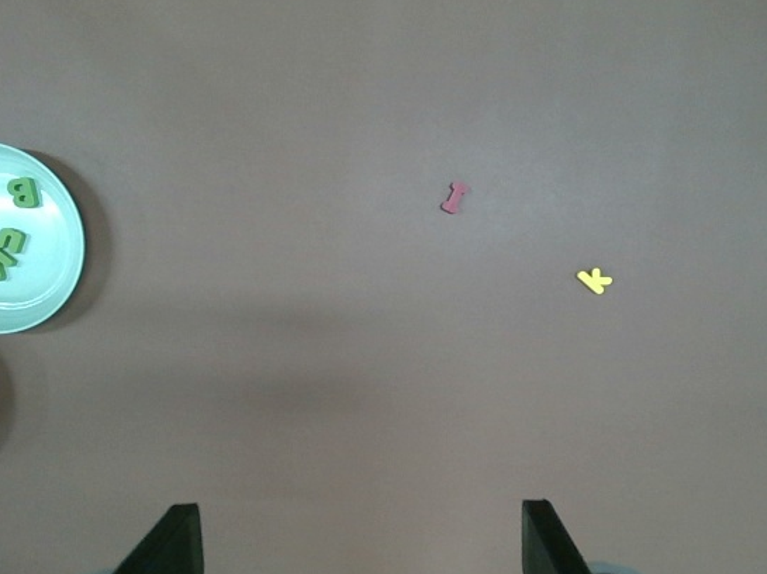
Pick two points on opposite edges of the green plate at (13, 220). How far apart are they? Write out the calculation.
True span ≈ 18.8 cm
Opposite edges: (15, 149), (15, 331)
Span in the image = 331 − 149 = 182 px
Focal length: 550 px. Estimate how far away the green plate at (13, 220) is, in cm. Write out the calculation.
Distance = focal length × true span / span in the image = 550 × 18.8 / 182 = 56.8 cm
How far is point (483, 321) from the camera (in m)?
0.598
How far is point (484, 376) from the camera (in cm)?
60.6
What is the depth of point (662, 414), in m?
0.613
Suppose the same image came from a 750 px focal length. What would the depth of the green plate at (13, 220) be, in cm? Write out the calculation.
Distance = focal length × true span / span in the image = 750 × 18.8 / 182 = 77.5 cm
